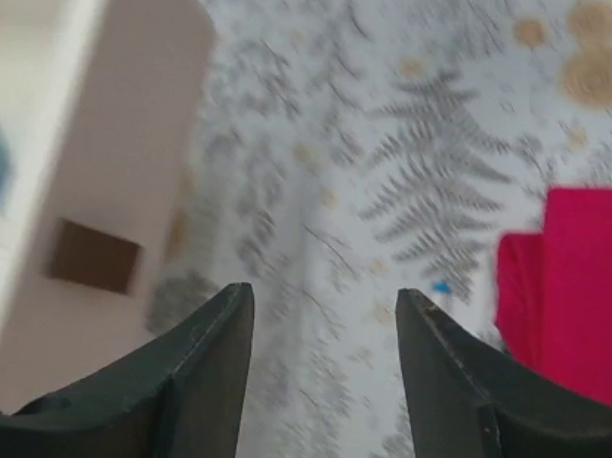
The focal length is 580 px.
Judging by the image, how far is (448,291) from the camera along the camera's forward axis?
1.159 ft

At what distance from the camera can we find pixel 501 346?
0.334 m

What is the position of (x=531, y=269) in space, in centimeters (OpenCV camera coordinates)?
(12.8, 2.3, 32.4)

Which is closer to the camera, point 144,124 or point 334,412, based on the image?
point 144,124

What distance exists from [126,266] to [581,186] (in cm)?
26.7

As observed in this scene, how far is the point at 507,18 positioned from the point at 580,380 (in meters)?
0.240

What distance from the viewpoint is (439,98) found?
1.276 feet

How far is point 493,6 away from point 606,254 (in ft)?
0.620

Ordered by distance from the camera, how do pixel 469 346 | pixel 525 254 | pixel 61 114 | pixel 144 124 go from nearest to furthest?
pixel 469 346, pixel 61 114, pixel 144 124, pixel 525 254

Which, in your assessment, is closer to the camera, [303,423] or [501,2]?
[303,423]

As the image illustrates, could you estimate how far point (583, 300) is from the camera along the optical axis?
0.310 meters

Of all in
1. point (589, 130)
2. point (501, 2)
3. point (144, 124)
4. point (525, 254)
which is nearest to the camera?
point (144, 124)

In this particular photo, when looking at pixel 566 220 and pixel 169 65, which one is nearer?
pixel 169 65

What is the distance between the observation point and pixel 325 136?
41.1 cm

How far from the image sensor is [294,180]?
0.410 metres

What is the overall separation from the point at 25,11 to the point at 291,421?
0.273 m

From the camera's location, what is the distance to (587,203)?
327 millimetres

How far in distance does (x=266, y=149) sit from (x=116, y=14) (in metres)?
0.220

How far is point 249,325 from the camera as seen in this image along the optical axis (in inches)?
5.69

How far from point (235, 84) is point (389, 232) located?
17.2 cm

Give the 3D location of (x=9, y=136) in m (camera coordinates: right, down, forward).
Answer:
(-0.143, -0.045, 0.284)

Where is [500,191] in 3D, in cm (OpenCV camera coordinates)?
(12.2, -2.4, 35.9)

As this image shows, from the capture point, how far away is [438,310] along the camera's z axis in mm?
120
